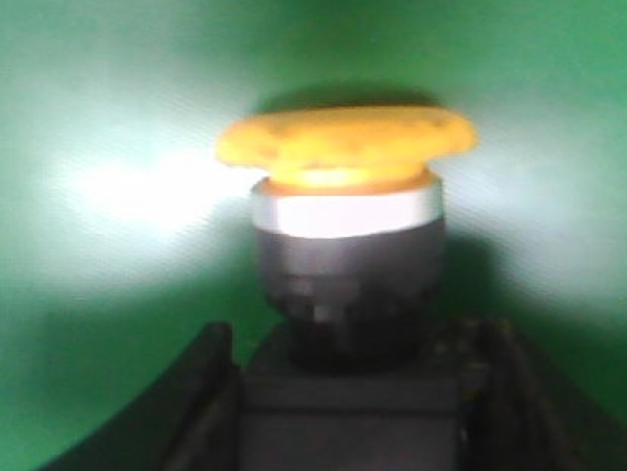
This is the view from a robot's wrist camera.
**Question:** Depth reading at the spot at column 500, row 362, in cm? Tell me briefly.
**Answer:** Looks like 11.0 cm.

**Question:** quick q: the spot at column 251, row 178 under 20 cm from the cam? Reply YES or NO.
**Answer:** YES

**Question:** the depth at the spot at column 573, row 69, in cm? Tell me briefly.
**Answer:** 11.9 cm.

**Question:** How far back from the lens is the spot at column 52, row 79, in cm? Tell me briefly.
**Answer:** Roughly 12.8 cm.

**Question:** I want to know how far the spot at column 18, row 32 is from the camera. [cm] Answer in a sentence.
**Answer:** It's roughly 12.6 cm from the lens.

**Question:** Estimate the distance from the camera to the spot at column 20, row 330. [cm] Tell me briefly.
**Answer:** 14.0 cm or so.

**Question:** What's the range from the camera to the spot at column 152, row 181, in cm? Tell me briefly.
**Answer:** 13.0 cm or so.

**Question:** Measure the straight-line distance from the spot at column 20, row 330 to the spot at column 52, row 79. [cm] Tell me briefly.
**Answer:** 4.6 cm

